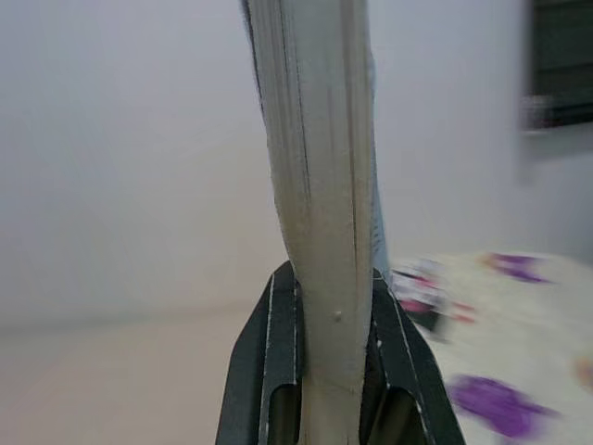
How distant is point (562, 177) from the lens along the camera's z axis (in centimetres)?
86.6

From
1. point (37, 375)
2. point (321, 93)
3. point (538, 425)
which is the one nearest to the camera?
point (321, 93)

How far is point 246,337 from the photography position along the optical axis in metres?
0.070

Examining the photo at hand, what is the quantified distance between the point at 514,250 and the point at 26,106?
3.756ft

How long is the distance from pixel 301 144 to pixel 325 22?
0.069 feet

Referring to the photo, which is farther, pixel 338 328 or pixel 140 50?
pixel 140 50

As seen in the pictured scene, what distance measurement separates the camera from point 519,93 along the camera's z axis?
0.846 meters

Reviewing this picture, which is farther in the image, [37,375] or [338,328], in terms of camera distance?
[37,375]

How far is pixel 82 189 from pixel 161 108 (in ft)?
0.843

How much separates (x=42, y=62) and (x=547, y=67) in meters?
1.088

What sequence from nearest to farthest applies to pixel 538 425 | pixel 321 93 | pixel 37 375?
1. pixel 321 93
2. pixel 538 425
3. pixel 37 375

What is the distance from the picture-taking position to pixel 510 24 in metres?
0.830

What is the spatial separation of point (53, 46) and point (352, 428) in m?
0.982

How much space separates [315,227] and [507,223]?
37.10 inches

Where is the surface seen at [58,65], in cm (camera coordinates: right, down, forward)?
(-50.9, -32.9, 79.8)

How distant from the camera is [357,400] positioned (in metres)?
0.076

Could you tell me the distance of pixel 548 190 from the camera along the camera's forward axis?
0.869 metres

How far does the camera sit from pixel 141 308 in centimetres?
89.4

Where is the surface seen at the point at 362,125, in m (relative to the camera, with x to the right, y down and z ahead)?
(0.011, -0.017, 0.067)

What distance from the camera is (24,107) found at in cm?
80.7

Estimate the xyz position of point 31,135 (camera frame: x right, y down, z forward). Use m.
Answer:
(-0.582, -0.183, 0.816)

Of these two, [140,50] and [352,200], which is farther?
[140,50]

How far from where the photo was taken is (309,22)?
65 millimetres
